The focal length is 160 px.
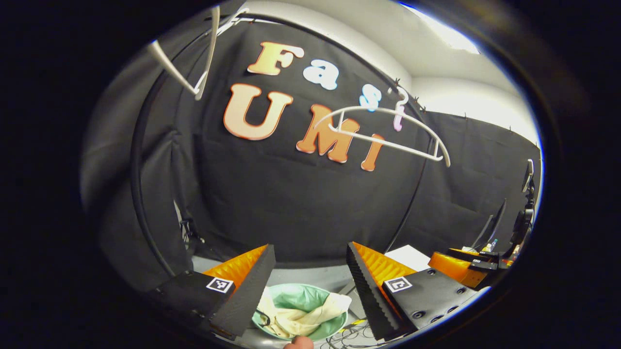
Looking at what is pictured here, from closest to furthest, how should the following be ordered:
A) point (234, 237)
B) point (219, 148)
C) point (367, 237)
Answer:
point (219, 148), point (234, 237), point (367, 237)

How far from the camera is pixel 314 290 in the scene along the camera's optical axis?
0.76m

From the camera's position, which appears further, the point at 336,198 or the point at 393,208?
the point at 393,208

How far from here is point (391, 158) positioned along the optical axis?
3.566ft

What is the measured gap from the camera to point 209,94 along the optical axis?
57.9 centimetres

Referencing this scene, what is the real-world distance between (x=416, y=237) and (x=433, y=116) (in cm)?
141.2

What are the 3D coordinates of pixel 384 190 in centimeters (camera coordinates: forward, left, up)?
(114.0, -60.0, -12.6)

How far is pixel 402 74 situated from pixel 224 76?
96.16 inches

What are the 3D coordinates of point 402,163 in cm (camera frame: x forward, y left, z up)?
(114.6, -78.0, 12.8)

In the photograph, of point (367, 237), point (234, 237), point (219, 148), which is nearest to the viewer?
point (219, 148)

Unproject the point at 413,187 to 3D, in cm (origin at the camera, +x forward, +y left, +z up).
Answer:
(127.1, -100.1, -12.1)

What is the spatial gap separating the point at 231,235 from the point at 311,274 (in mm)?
787

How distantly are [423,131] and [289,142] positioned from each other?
1.34 metres

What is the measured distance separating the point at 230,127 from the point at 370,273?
82.5 centimetres

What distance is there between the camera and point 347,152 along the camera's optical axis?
3.073 ft

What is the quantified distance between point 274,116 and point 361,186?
0.76 m

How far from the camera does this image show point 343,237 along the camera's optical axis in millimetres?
1117

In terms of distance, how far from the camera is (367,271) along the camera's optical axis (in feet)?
0.28

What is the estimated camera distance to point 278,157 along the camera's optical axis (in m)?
0.81

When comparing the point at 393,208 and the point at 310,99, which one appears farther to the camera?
the point at 393,208

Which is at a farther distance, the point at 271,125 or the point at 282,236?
the point at 282,236

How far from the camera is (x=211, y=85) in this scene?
0.56 m

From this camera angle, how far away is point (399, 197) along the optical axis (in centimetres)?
122.7
